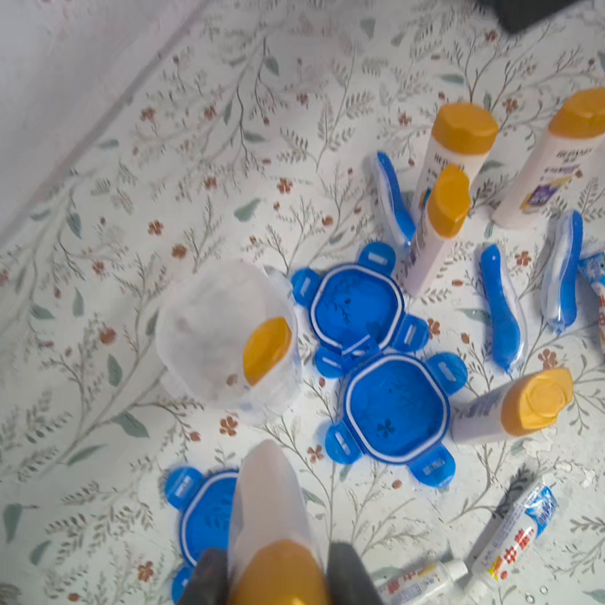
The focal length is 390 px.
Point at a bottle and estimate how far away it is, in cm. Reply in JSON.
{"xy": [587, 117], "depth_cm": 25.8}
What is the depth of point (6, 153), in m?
0.401
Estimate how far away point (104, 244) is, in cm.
41.5
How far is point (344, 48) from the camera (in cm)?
44.5
